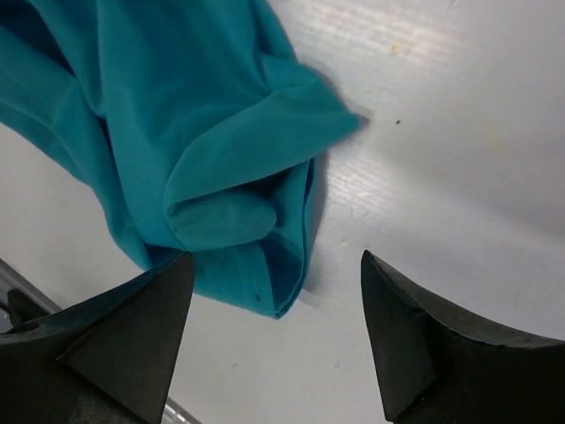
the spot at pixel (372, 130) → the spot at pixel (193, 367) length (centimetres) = 29.7
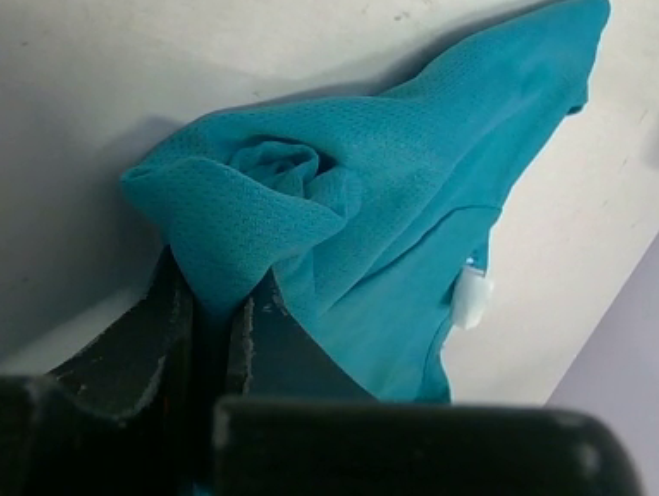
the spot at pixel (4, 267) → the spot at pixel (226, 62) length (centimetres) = 5.9
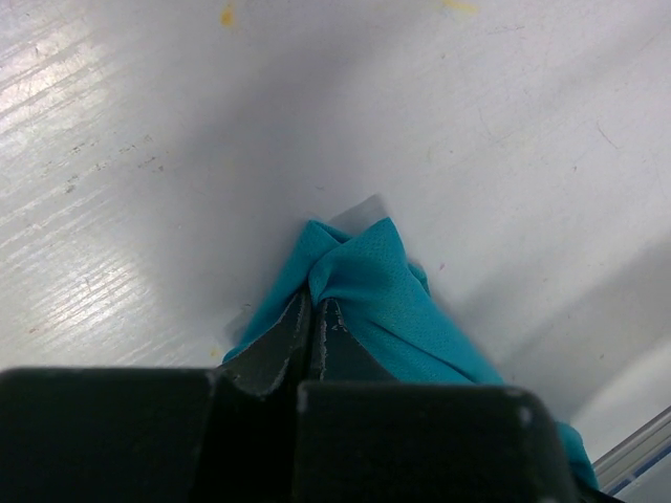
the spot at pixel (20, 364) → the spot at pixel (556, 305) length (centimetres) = 23.6
